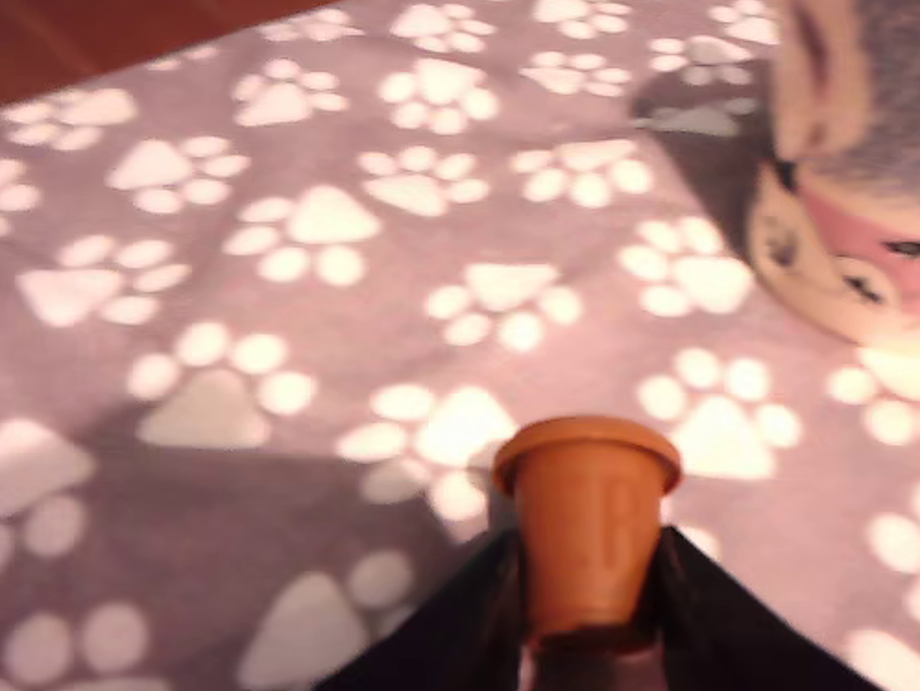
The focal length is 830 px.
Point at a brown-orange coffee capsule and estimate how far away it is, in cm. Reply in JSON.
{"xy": [586, 479], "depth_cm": 12.1}
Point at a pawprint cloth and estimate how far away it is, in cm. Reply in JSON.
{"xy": [281, 266], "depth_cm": 18.6}
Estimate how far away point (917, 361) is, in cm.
18.0
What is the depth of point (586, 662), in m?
0.13
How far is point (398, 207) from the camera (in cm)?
20.4
